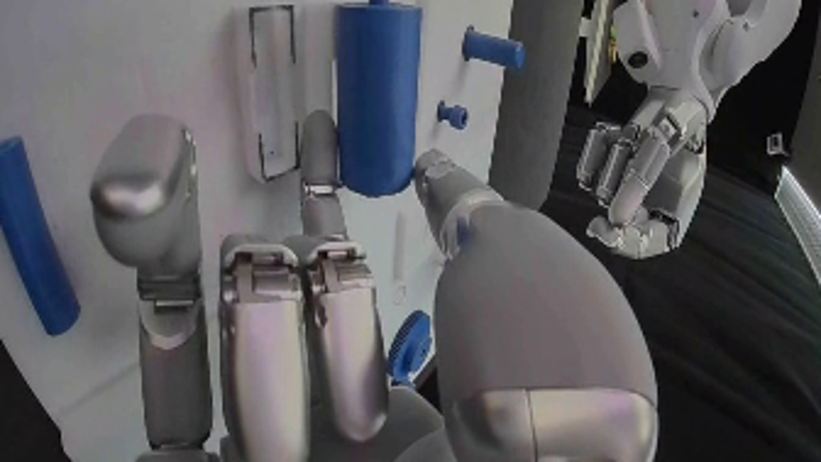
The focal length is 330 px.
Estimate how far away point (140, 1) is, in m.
0.080
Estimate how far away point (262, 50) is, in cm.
10.9
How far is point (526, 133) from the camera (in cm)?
44.3
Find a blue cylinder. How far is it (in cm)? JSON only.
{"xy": [377, 45], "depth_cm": 11.0}
